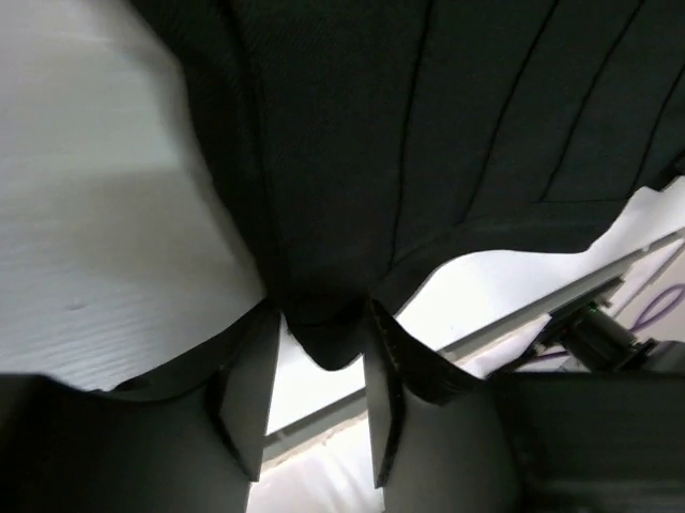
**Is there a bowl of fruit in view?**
No, no fruit bowl visible

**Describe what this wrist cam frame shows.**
Two dark gripper fingers are at a corner of dark cloth with stitched lines, over a pale surface, with a black device and a purple cable off to the right.

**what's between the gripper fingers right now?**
Edge of a dark fabric item

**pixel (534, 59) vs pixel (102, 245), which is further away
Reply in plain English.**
Pixel (534, 59) is the more distant one.

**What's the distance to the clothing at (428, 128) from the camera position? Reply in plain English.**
0.13 m from the camera.

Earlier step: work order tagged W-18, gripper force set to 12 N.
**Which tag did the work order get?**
The work order was tagged W-18.

